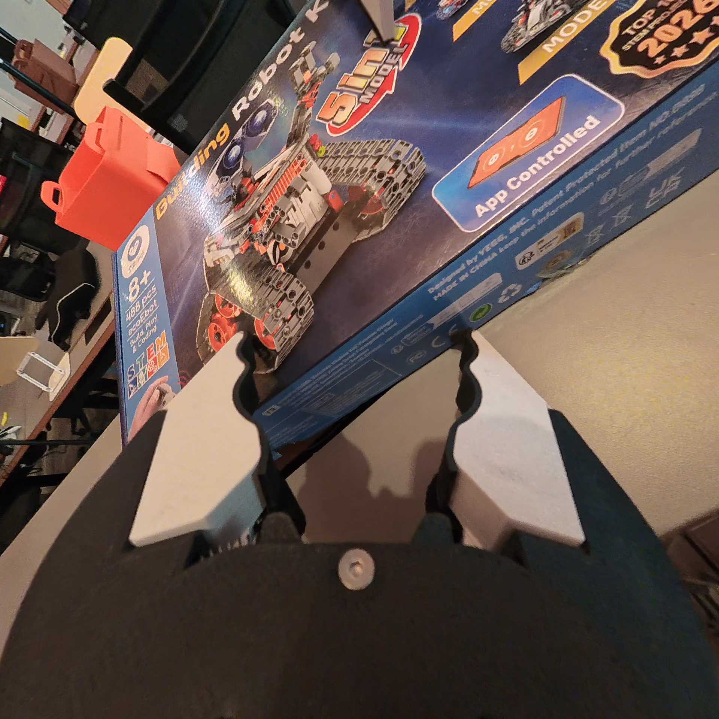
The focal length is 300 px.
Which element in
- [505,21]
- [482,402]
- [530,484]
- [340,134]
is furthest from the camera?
[340,134]

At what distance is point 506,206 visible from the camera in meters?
0.099

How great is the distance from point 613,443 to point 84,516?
16.5 cm

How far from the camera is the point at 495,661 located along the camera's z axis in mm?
40

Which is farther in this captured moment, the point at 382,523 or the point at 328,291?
the point at 382,523

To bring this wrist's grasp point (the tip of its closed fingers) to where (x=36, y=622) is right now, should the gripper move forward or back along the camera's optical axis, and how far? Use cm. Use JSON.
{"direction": "back", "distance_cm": 10.5}

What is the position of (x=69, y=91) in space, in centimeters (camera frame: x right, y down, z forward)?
(-233.2, -215.5, 242.2)

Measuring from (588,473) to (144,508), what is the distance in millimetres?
96

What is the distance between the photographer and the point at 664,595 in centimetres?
4.9

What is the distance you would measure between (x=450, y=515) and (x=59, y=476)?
11.821ft

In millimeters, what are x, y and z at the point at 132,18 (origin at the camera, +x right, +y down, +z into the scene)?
(-1117, -1675, 1482)

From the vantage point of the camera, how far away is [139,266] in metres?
0.234

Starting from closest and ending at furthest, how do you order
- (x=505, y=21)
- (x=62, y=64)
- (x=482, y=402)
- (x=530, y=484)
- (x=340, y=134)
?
1. (x=530, y=484)
2. (x=482, y=402)
3. (x=505, y=21)
4. (x=340, y=134)
5. (x=62, y=64)

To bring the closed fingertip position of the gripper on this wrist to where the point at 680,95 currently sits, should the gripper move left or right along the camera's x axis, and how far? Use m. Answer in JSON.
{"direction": "right", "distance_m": 0.090}

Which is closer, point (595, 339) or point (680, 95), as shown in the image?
point (680, 95)

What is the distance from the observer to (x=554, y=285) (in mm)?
140

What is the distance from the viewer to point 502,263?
116 mm

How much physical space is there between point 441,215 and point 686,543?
0.140 m

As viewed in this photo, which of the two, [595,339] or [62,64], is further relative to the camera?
[62,64]

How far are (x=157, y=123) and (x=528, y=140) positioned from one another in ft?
3.254

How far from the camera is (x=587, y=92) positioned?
0.307 feet

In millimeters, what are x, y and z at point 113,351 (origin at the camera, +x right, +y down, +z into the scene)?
(-1238, -41, 1520)

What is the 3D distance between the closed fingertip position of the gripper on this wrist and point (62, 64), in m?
4.058

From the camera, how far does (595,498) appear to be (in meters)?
0.063

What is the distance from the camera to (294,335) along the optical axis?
135 mm

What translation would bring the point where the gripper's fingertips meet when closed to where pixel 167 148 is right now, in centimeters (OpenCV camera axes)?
(-76.2, -82.2, 104.4)

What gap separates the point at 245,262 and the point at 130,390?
0.118 m
